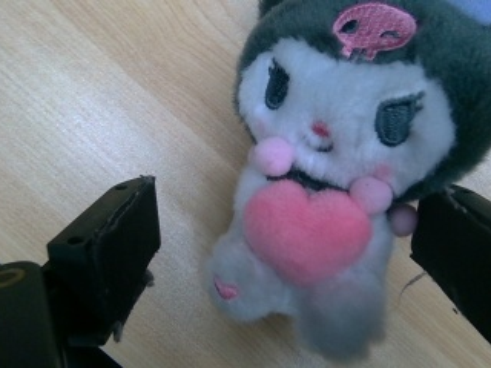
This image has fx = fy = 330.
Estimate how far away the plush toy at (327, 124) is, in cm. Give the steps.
True span ≈ 6.1 cm
Edges: (237, 86), (455, 180)
Apparent span = √((455 - 237)² + (180 - 86)²) = 237 px
Depth = focal length × true span / apparent span = 330 × 6.1 / 237 = 8.5 cm
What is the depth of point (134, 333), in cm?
13.8
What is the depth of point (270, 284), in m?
0.091
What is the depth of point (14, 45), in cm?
12.8
